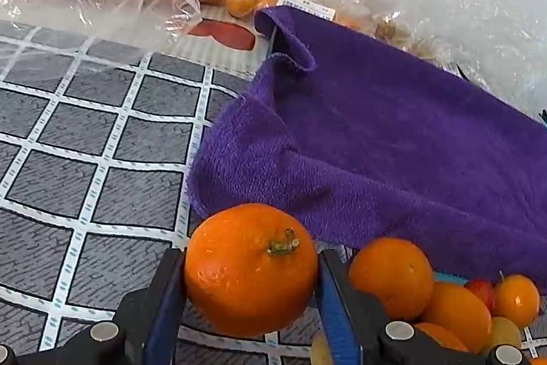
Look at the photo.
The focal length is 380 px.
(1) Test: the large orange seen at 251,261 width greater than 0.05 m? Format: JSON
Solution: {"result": false}
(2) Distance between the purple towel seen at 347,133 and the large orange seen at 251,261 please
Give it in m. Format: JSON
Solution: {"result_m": 0.165}
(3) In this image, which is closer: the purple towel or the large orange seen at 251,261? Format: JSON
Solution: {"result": "large orange"}
